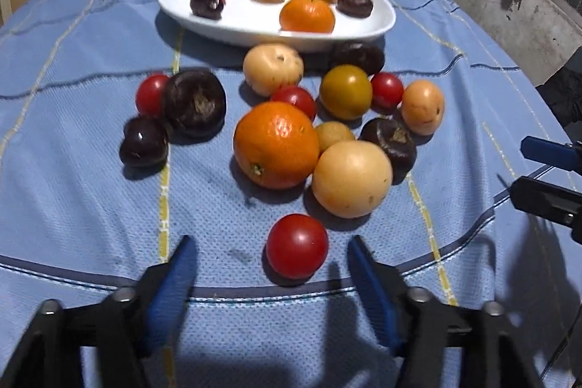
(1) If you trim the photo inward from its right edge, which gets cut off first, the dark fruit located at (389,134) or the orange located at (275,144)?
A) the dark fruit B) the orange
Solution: A)
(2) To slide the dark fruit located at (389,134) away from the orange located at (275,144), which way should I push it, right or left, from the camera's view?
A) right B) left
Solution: A)
